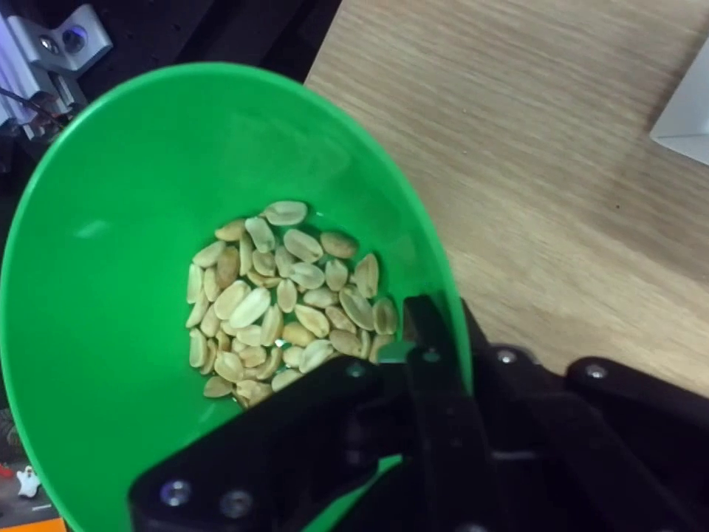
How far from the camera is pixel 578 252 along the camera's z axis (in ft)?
0.934

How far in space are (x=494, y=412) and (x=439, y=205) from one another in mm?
193

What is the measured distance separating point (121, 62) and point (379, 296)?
0.891 feet

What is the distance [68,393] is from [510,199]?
0.741 feet

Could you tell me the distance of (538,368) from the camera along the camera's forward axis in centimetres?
12.5

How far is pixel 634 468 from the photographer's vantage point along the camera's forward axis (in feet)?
0.276

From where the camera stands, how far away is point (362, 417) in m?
0.119

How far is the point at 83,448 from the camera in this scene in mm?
163

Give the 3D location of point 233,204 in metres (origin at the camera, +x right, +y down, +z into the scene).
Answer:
(-0.044, -0.022, 0.196)

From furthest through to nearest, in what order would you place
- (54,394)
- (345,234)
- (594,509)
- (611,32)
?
(611,32), (345,234), (54,394), (594,509)

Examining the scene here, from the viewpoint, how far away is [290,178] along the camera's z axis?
0.185 meters

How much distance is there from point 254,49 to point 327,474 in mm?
292

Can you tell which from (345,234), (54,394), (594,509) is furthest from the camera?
(345,234)

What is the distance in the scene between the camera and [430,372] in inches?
4.79

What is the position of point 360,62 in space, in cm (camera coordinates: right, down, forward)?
(0.3, -11.5, 30.7)

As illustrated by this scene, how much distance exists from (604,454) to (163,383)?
0.496 ft

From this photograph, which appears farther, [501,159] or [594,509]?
[501,159]

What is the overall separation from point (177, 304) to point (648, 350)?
230 mm

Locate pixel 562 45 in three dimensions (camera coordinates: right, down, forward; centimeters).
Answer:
(10.7, -11.3, 28.2)

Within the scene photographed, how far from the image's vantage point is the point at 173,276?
0.654 feet

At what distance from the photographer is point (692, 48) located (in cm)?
26.7

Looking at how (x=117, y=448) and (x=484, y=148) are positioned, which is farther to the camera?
(x=484, y=148)

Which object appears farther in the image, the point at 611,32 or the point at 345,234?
the point at 611,32
